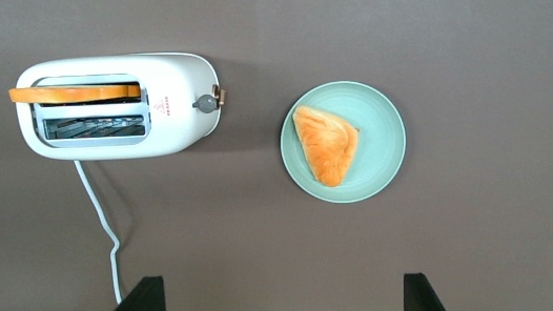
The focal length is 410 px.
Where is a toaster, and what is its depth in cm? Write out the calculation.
Pixel: (125, 105)
Edges: (114, 56), (121, 158)
Size in the image = √((121 - 114)² + (158 - 56)²) = 102 px
Physical size ≈ 12.8 cm
Depth = focal length × physical size / size in the image = 410 × 12.8 / 102 = 51.5 cm
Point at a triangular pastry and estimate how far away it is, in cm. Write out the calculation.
Pixel: (328, 139)
Edges: (310, 170), (332, 115)
Size in the image = √((332 - 310)² + (170 - 115)²) = 59 px
Physical size ≈ 9.3 cm
Depth = focal length × physical size / size in the image = 410 × 9.3 / 59 = 64.6 cm
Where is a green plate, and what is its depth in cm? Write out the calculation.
Pixel: (356, 102)
Edges: (281, 141), (405, 141)
Size in the image = 405 - 281 = 124 px
Physical size ≈ 19.8 cm
Depth = focal length × physical size / size in the image = 410 × 19.8 / 124 = 65.5 cm
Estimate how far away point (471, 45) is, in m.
0.637
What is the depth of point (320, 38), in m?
0.638
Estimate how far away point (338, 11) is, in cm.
63.0
